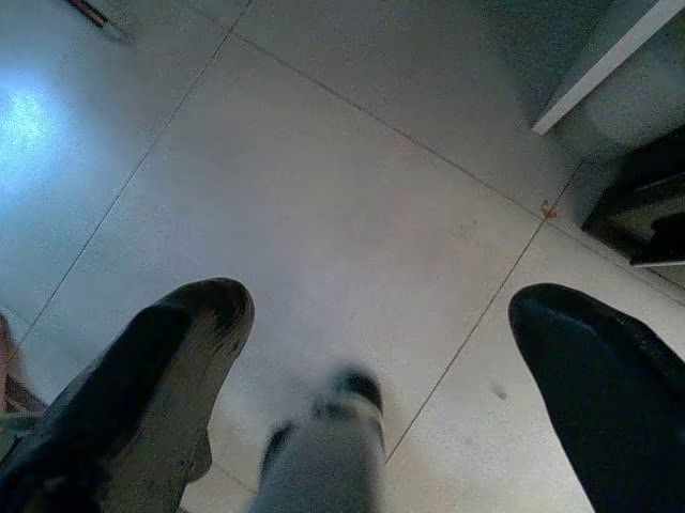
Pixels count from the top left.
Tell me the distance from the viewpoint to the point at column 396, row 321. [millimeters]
641
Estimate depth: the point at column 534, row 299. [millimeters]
92
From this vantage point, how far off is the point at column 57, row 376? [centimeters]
66.2
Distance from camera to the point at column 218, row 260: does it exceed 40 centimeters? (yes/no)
yes
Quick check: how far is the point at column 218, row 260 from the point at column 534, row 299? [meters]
0.610
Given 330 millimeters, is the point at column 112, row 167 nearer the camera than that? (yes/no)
no
